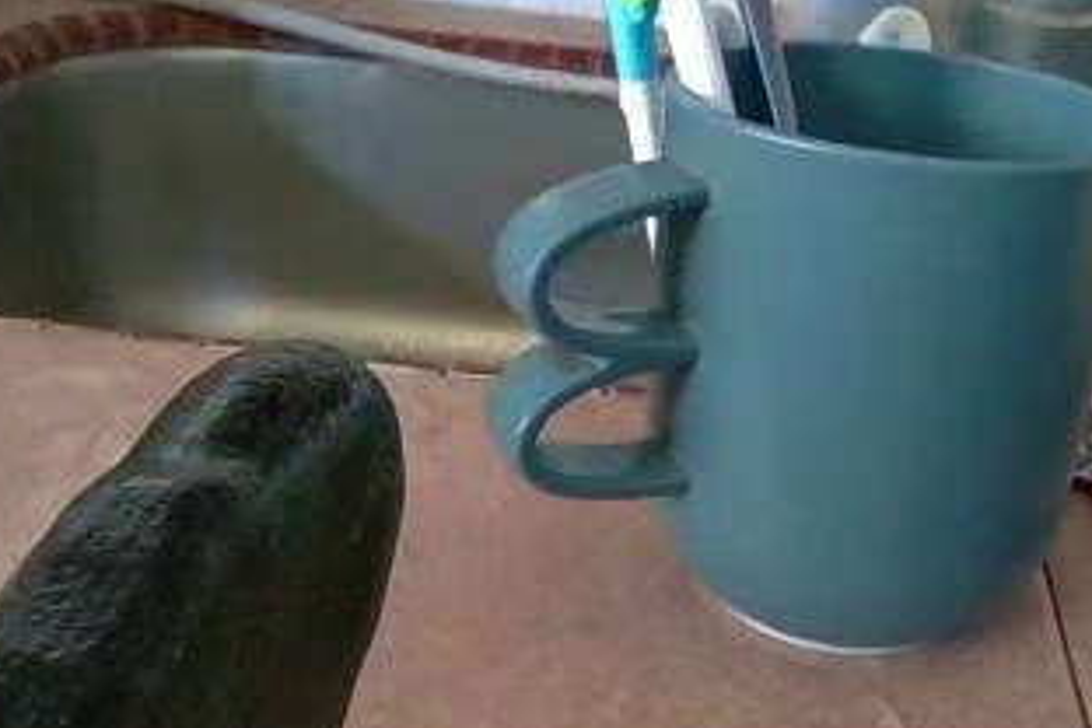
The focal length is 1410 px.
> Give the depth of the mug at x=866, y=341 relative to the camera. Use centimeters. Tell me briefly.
Maybe 22 cm.
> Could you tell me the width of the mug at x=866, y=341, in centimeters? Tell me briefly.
Looks like 10 cm.
